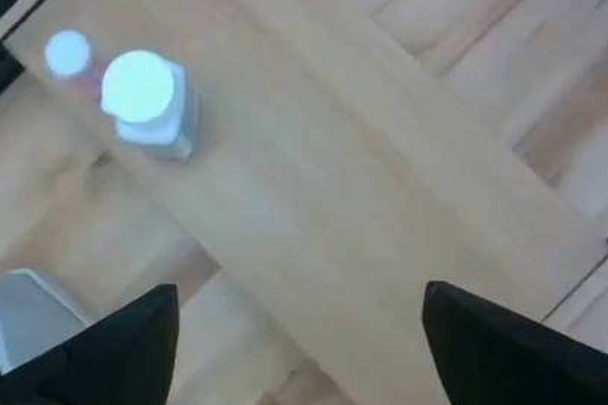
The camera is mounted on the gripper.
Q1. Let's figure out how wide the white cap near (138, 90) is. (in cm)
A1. Roughly 3.8 centimeters.

